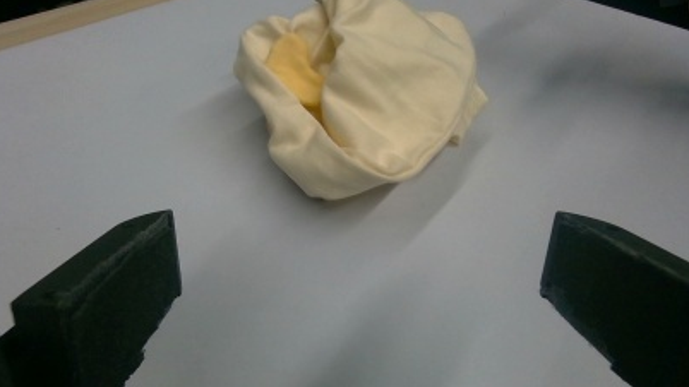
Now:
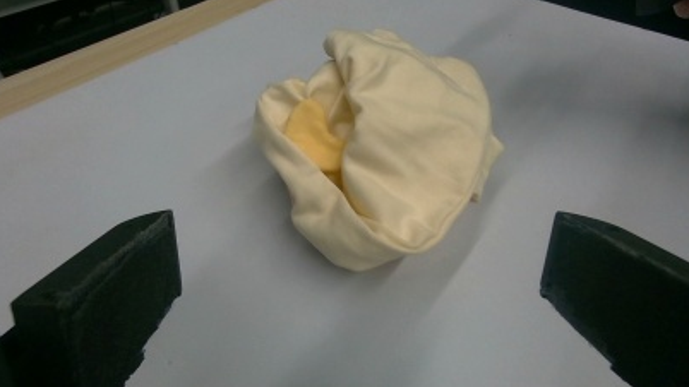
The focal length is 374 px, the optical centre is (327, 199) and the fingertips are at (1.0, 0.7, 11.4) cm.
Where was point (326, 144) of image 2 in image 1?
[307, 79]
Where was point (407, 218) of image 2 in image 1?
[384, 150]
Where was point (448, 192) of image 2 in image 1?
[427, 130]
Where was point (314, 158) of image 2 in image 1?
[294, 90]
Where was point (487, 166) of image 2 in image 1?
[470, 115]
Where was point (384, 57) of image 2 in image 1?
out of view
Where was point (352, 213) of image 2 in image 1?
[328, 140]
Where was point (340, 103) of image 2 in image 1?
[324, 43]
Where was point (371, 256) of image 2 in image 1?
[345, 181]
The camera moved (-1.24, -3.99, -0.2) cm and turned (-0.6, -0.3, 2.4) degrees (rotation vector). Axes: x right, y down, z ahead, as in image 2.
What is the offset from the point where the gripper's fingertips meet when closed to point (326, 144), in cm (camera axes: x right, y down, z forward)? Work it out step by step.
Same point in image 1: (307, 79)
Lens distortion: small
Without the rotation = (307, 79) rotated by (0.6, 0.3, -2.4) degrees = (304, 76)
Shift in y = 76 - 144 = -68 px
Pixels from centre = 76 - 199 = -123 px
Depth = (focal length * move down - pixels from centre * move ahead) / shift = (374 * (-3.99) - (-123) * (-0.2)) / (-68) = (-1492.26 - 24.6) / (-68) = -1516.86 / (-68) = 22.3 cm
Right of the camera = (x - centre x) * depth / focal length = (326 - 327) * 22.3 / 374 = -0.1 cm
Down from the camera = (y - centre y) * depth / focal length = (144 - 199) * 22.3 / 374 = -3.3 cm
Offset = (right, down, depth) - fingertips = (-0.1, -3.3, 22.3) - (1.0, 0.7, 11.4) = (-1.1, -4.0, 10.9) cm
Is that point where the fingertips would close? no
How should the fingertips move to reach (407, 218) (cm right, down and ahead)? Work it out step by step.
Same point in image 1: (384, 150)
Lens distortion: small
Without the rotation = (384, 150) rotated by (0.6, 0.3, -2.4) degrees = (384, 144)
Shift in y = 144 - 218 = -74 px
Pixels from centre = 144 - 199 = -55 px
Depth = (focal length * move down - pixels from centre * move ahead) / shift = (374 * (-3.99) - (-55) * (-0.2)) / (-74) = (-1492.26 - 11) / (-74) = -1503.26 / (-74) = 20.3 cm
Right of the camera = (x - centre x) * depth / focal length = (407 - 327) * 20.3 / 374 = 4.3 cm
Down from the camera = (y - centre y) * depth / focal length = (218 - 199) * 20.3 / 374 = 1.0 cm
Offset = (right, down, depth) - fingertips = (4.3, 1.0, 20.3) - (1.0, 0.7, 11.4) = (3.3, 0.3, 8.9) cm
Is that point where the fingertips would close? no
